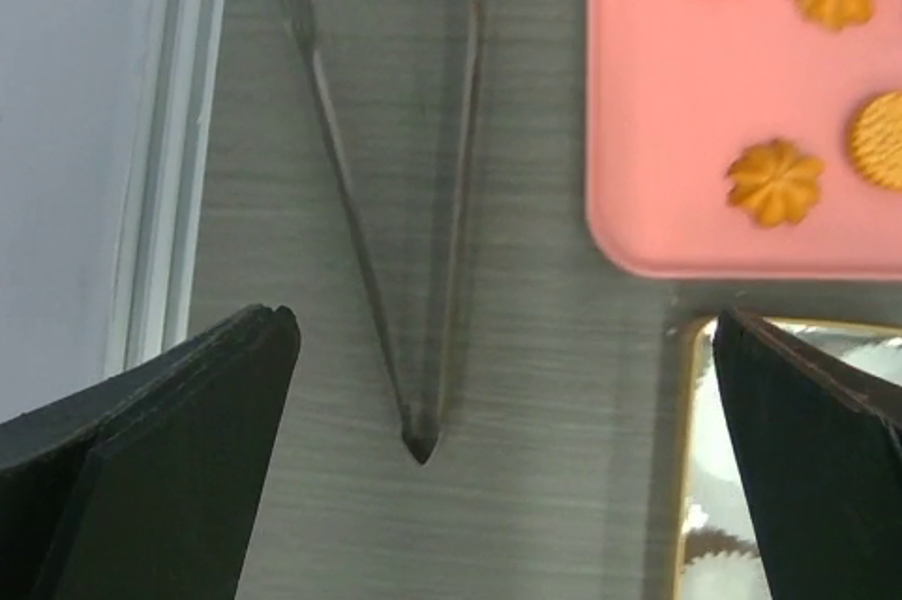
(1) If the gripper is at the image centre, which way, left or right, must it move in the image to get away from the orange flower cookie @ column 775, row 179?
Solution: left
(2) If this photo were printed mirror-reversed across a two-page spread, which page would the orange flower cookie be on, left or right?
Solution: left
